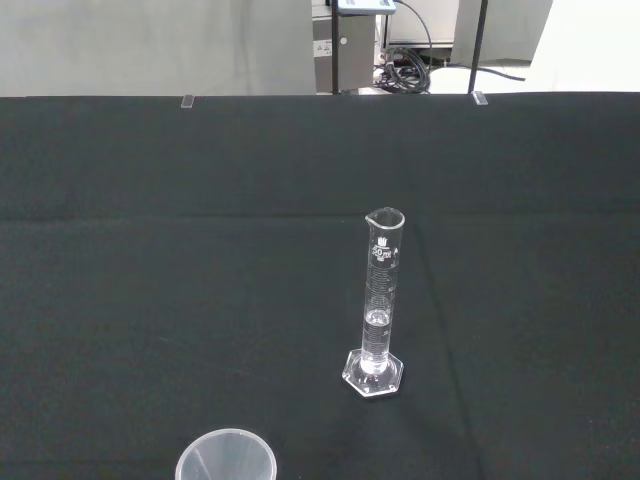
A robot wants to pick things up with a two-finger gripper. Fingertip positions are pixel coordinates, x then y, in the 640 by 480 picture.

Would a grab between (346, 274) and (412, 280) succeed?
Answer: No

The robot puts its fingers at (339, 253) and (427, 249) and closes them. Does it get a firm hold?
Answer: Yes

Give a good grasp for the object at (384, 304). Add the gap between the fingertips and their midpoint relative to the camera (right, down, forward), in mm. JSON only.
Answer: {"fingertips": [[351, 244], [413, 250]], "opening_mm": 51, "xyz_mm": [49, 5, 502]}

